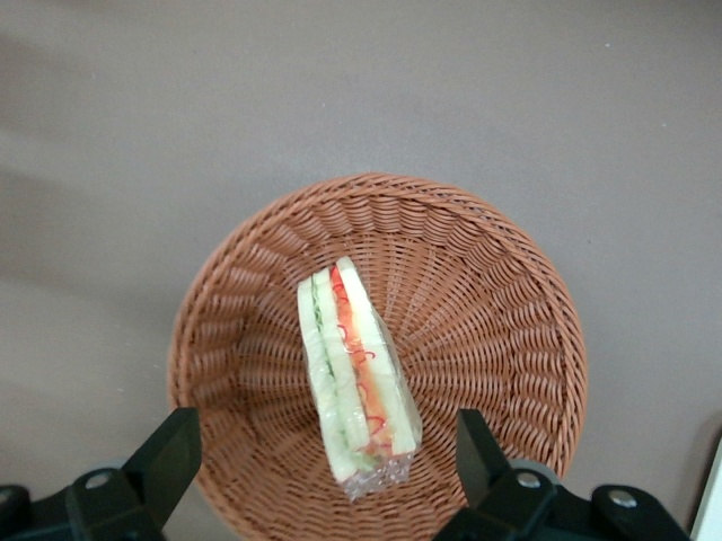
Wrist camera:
Q1. Depth check: is the sandwich seen at (352,378) in front of the basket seen at (485,304) from the camera's point of view? Answer yes or no.
A1. Yes

Q2. Quick one: depth of the spot at (415,62)?
A2. 350mm

Q3. How far off is the spot at (351,123) from whoever took this picture?
A3. 351mm

Q4. How far do you reckon the basket seen at (485,304) is from the sandwich seen at (352,378)?
A4. 138mm

Q5. what depth is the spot at (54,189) at
A5. 350mm

Q6. Is the spot at (141,197) nearer than 700mm to the camera or not? Answer yes or no.
A6. Yes

